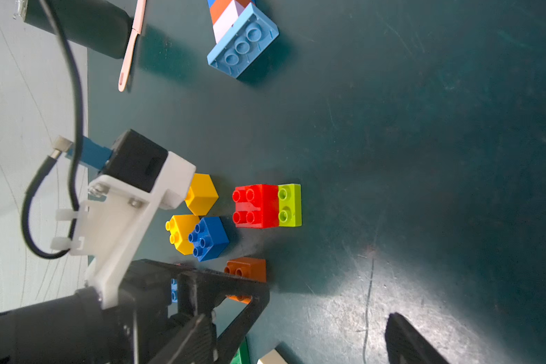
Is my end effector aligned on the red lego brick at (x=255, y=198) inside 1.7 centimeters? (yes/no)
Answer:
No
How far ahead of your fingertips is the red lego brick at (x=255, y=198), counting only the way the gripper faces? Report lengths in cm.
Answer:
10 centimeters
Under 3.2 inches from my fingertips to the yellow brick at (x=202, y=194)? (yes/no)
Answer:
No
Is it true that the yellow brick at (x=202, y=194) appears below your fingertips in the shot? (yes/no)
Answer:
No
